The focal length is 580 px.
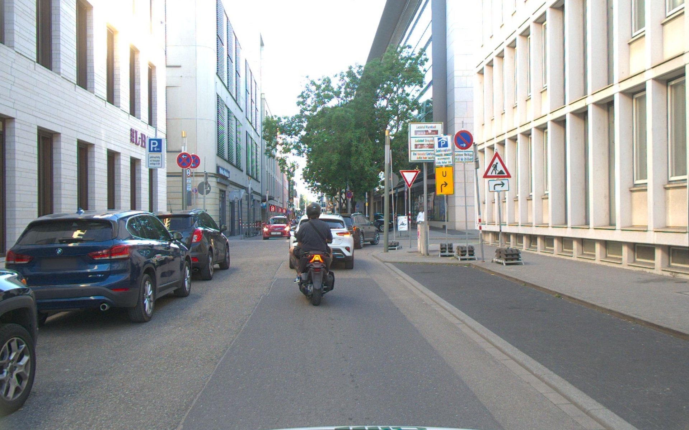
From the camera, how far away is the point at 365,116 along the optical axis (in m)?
38.6

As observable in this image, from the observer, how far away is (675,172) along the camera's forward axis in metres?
11.9

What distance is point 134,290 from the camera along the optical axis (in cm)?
782

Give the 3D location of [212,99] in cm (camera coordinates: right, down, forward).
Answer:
(-926, -725, 3910)

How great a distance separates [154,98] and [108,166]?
6.88 metres

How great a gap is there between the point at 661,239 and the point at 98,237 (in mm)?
10513

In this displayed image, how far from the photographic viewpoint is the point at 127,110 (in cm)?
2100

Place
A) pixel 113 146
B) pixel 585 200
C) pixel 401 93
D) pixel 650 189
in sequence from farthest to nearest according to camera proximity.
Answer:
pixel 401 93
pixel 113 146
pixel 585 200
pixel 650 189

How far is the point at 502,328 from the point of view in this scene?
784 centimetres

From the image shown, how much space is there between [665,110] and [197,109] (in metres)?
31.6

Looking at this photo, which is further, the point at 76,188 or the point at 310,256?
the point at 76,188

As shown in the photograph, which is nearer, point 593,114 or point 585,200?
point 593,114

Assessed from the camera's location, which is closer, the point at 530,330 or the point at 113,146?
the point at 530,330

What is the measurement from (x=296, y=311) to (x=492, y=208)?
624 inches

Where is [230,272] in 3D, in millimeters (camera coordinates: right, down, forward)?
(-3230, 1556, 15589)

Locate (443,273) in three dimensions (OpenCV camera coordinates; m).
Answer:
(2.35, 1.49, 14.56)

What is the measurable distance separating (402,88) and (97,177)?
923 inches

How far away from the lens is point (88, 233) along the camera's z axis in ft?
25.7

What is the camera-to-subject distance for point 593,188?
48.0ft

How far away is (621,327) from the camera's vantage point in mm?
7644

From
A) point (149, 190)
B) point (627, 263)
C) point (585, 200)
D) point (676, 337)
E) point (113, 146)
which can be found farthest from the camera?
point (149, 190)

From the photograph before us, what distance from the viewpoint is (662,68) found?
38.2 ft

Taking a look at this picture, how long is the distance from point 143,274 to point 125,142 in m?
14.1
